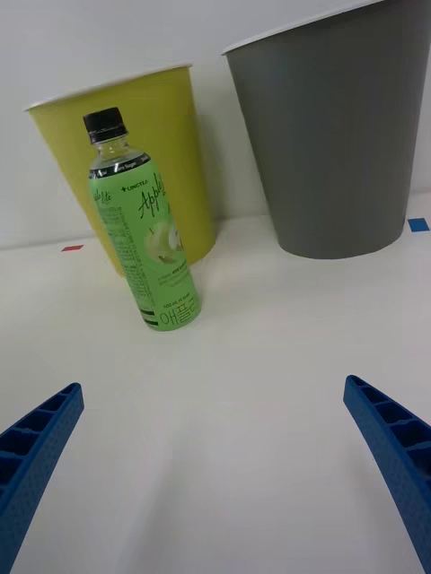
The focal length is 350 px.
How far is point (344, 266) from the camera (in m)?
0.386
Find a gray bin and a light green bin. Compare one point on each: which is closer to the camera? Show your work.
Gray bin: at (341, 135), depth ≈ 32.6 cm
Light green bin: at (175, 126), depth ≈ 39.4 cm
Compare the depths: 32.6 < 39.4
Closer: gray bin
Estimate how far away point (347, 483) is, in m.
0.196
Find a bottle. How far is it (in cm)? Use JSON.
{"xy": [145, 243], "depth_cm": 30.7}
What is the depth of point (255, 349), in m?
0.308
